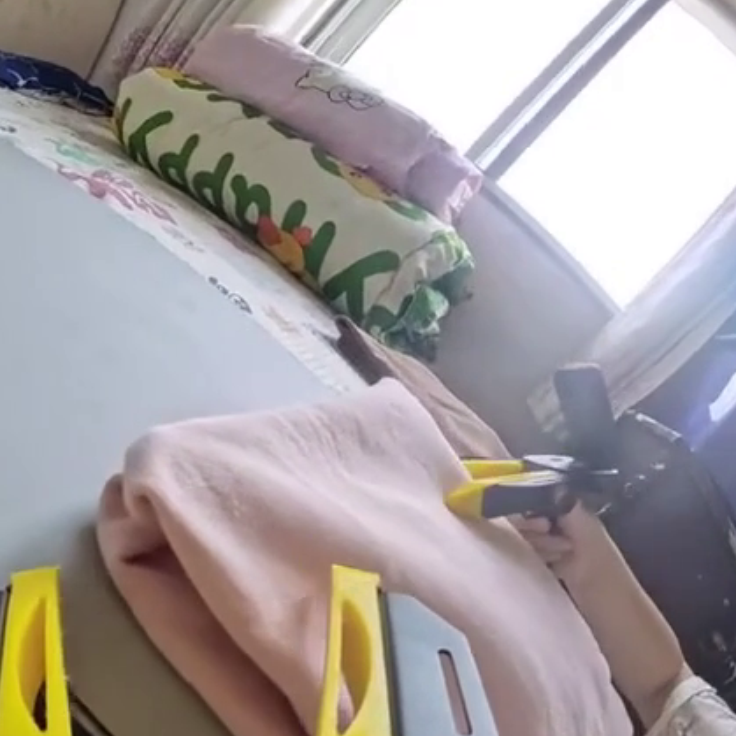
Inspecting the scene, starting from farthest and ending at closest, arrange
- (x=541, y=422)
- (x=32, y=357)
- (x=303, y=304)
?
1. (x=541, y=422)
2. (x=303, y=304)
3. (x=32, y=357)

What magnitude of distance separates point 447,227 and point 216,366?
1.354 meters

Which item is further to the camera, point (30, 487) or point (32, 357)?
point (32, 357)

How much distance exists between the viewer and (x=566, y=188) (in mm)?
2519

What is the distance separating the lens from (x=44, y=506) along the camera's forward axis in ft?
0.730

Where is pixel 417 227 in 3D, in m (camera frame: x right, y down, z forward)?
(0.164, -0.433, 1.584)

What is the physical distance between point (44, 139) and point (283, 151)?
0.731 meters

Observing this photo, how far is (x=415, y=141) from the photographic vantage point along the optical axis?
1.672 m

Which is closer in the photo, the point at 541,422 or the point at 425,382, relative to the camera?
the point at 425,382

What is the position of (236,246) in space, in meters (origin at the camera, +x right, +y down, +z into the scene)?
(-0.326, -0.334, 1.319)

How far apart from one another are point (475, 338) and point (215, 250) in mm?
1493

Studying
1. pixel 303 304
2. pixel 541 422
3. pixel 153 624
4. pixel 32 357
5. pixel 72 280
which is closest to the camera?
pixel 153 624

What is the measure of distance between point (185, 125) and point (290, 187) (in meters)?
0.462

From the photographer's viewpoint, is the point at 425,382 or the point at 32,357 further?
the point at 425,382

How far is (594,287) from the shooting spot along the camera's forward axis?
2.257 meters

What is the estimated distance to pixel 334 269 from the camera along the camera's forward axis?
1.545 m

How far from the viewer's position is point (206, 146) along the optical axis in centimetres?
160.0

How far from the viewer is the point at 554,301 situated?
7.507 feet

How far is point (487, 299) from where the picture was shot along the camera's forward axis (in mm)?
2346

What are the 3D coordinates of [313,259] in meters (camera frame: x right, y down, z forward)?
(-0.151, -0.335, 1.558)

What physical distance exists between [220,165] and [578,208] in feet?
5.797

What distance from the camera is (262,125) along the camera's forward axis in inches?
65.57

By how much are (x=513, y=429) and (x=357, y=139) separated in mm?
1364
